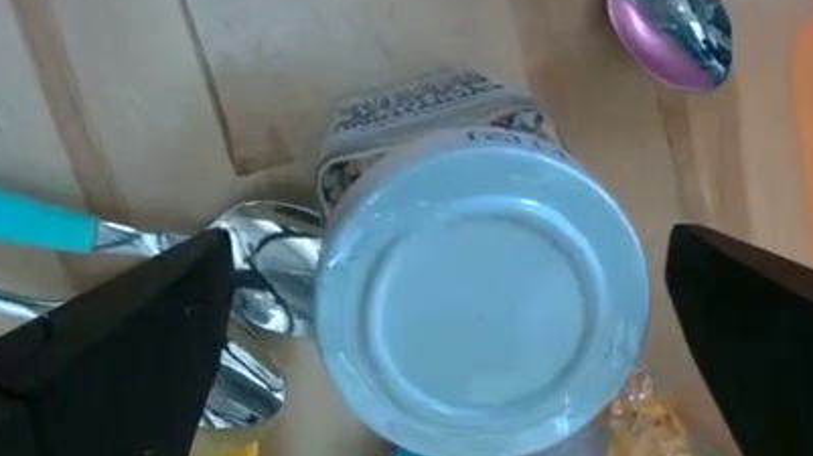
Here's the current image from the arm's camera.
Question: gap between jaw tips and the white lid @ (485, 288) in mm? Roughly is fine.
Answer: 23

